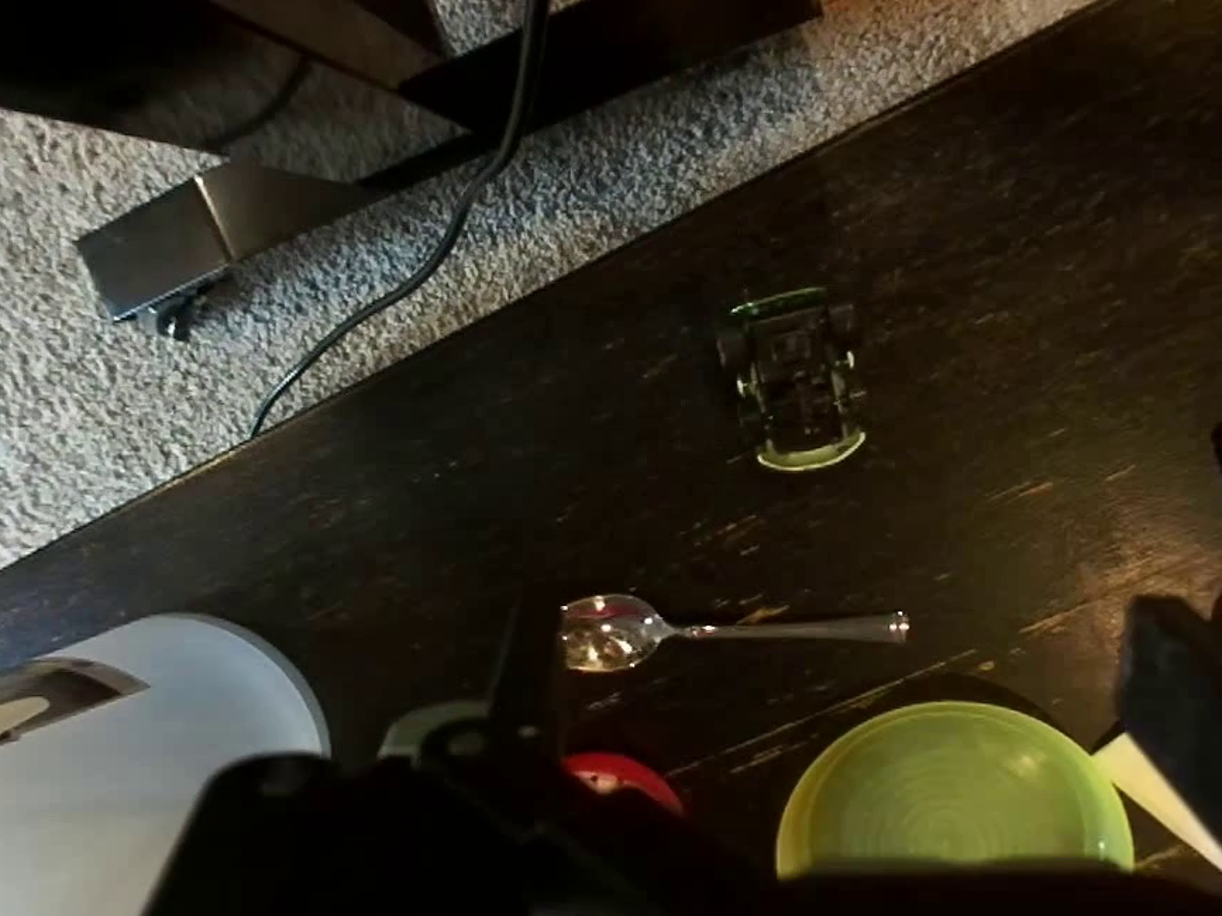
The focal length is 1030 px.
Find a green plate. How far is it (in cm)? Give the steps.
Location: (957, 784)
Endpoints: (793, 790), (1109, 783)
Span in pixels = sqrt((1109 - 793)^2 + (790 - 783)^2) = 316 px
True span: about 16.8 cm
Depth = focal length * true span / span in pixels = 1030 * 16.8 / 316 = 54.8 cm
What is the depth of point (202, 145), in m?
0.55
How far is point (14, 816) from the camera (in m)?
0.37
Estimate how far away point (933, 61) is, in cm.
85.9
